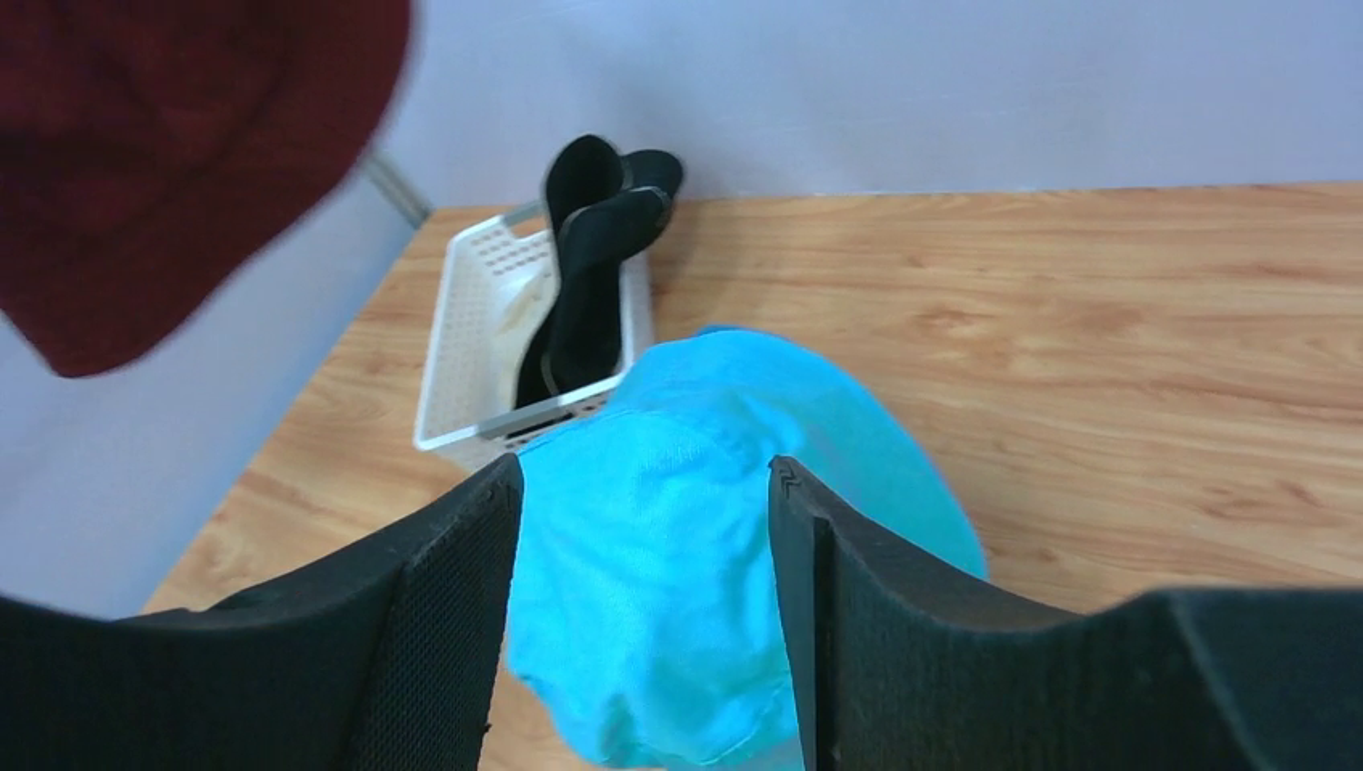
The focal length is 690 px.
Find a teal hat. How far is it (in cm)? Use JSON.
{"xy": [709, 548], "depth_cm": 24.5}
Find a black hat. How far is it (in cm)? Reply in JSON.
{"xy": [587, 273], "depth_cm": 57.1}
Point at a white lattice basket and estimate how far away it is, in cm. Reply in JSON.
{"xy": [454, 378], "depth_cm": 67.7}
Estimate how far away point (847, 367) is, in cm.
57.3
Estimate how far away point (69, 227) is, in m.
0.22
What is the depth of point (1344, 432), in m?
0.41
